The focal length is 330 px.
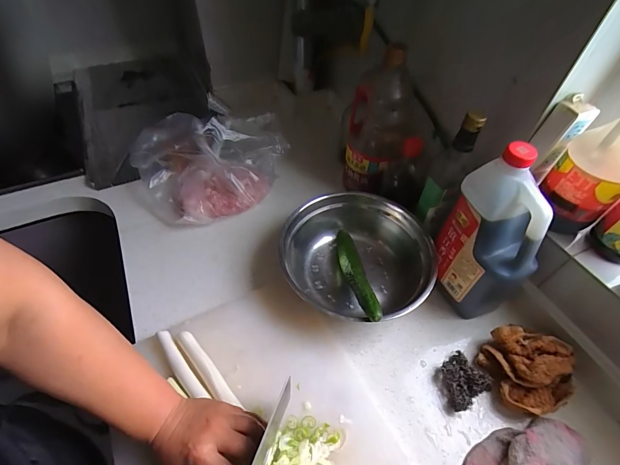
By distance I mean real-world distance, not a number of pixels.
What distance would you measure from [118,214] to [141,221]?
0.06 metres

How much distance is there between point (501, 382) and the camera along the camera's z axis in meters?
0.49

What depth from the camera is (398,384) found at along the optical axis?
499mm

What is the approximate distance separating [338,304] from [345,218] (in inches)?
7.36

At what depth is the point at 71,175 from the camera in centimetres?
79.2

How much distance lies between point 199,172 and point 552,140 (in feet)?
2.11

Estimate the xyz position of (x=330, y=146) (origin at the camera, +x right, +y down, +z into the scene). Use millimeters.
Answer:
(77, -336, 1283)

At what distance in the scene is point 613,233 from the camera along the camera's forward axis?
1.504 feet

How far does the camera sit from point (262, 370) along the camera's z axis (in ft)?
1.61

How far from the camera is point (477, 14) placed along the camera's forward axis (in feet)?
2.13

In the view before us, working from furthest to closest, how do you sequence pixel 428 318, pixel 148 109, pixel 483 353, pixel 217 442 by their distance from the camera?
pixel 148 109, pixel 428 318, pixel 483 353, pixel 217 442

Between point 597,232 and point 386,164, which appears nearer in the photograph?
point 597,232

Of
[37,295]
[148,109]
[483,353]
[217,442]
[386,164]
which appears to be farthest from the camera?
[148,109]

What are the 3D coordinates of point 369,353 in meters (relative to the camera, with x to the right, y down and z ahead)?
(0.094, 0.192, 0.526)

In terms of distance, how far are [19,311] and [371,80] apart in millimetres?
644

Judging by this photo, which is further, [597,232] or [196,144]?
[196,144]

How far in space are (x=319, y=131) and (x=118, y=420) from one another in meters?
1.10

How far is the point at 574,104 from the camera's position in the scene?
1.457ft

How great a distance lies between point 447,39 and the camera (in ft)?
2.39

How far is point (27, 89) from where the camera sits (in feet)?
2.34

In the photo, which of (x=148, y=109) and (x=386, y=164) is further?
(x=148, y=109)

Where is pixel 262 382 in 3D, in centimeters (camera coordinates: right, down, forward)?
(-6.9, 21.6, 47.8)

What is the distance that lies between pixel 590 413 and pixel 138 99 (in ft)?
4.77
